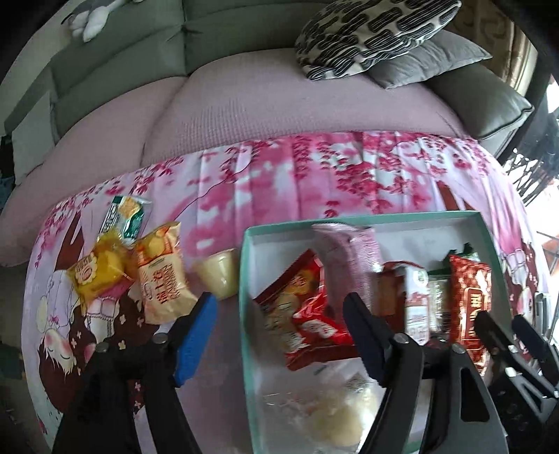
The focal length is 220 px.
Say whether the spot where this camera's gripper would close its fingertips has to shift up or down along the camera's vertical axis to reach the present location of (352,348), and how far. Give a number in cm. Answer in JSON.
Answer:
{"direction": "down", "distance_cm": 3.6}

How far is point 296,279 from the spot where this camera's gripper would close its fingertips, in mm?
24

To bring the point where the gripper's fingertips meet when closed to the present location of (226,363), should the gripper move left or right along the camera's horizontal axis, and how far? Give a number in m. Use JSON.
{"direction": "left", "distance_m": 0.047}

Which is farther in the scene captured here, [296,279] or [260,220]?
[260,220]

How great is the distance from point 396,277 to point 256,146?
0.805ft

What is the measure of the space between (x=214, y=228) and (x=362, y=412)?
22.2 cm

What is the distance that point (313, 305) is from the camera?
137 millimetres

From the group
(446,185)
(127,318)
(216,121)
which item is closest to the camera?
(127,318)

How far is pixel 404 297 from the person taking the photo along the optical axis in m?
0.128

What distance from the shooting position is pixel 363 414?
10.5 cm

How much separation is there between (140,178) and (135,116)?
1.080 feet

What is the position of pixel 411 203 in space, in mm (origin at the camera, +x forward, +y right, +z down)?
(223, 161, -44)

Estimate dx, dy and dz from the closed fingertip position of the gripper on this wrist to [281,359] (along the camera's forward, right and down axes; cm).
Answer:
(3.4, 0.3, 6.7)

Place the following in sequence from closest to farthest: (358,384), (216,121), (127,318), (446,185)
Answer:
1. (358,384)
2. (127,318)
3. (446,185)
4. (216,121)

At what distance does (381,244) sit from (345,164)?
120 mm

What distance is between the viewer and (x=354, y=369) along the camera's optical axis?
13.4 cm

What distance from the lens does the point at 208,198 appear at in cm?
24.4

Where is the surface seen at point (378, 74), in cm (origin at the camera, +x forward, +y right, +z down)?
(32.5, 21.8, -36.2)

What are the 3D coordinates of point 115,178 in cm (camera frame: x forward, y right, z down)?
(29.2, -29.4, -11.1)

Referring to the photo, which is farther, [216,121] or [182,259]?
[216,121]

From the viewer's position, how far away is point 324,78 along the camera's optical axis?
1.109 ft

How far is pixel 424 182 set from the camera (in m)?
0.238

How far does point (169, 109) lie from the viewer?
1.252ft

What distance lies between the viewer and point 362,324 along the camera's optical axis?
0.084 metres

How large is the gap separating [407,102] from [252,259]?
0.439m

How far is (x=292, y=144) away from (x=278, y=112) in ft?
0.291

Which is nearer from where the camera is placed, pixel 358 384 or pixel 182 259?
pixel 358 384
